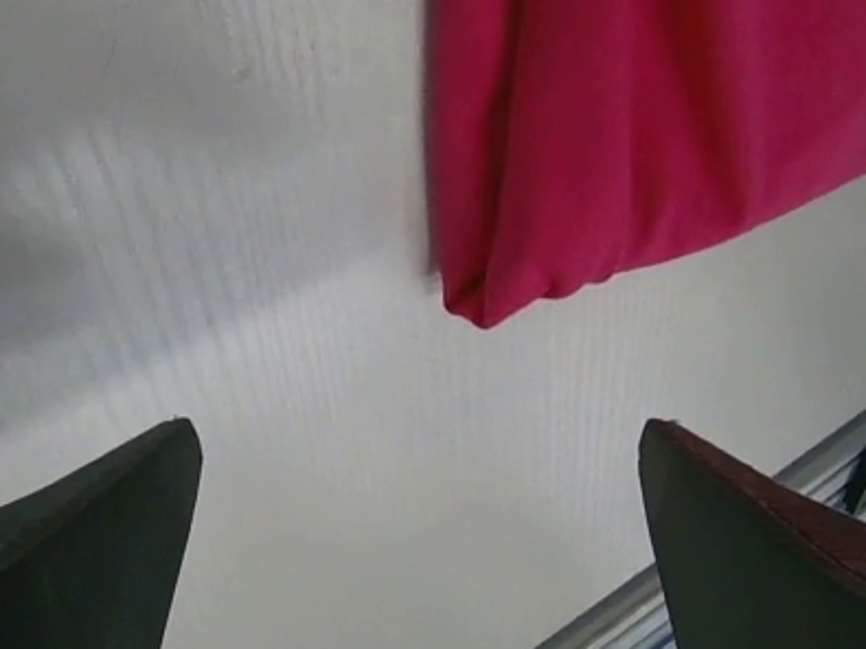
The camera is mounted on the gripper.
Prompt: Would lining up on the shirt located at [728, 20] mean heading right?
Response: Yes

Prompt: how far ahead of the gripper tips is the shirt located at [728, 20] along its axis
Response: About 8.4 cm, forward only.

